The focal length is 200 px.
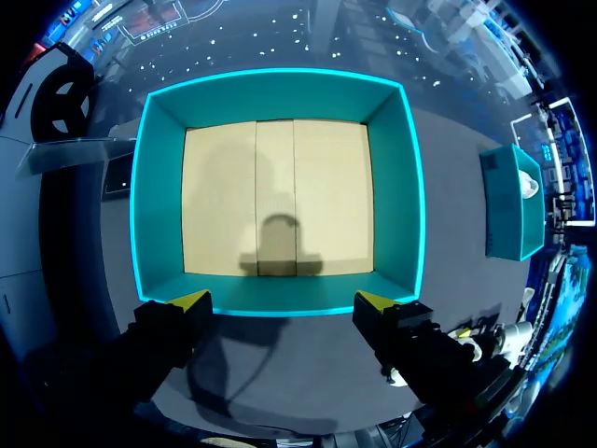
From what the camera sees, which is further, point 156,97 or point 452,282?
point 452,282

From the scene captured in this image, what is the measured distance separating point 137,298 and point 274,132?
0.467 m

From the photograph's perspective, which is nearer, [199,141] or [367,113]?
[367,113]

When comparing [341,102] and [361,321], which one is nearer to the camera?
[361,321]

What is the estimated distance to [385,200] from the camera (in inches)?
11.61

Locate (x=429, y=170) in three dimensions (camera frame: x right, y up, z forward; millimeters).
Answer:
(302, 116, 345)

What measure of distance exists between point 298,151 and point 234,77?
17.1 centimetres

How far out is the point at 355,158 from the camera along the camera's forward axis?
1.098 ft

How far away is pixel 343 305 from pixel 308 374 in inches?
10.96

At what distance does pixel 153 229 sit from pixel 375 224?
0.365m

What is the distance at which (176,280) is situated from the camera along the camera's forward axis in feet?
0.913

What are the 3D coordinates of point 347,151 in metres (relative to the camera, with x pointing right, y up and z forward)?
(0.102, 0.130, 0.334)

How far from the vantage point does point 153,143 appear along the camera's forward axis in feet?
0.731

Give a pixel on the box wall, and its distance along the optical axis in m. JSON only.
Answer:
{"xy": [281, 98], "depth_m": 0.258}

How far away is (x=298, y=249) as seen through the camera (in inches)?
13.13

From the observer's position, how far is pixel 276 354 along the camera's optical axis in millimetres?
341

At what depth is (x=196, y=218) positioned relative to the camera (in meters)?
0.327

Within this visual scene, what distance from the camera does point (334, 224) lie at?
0.336 m
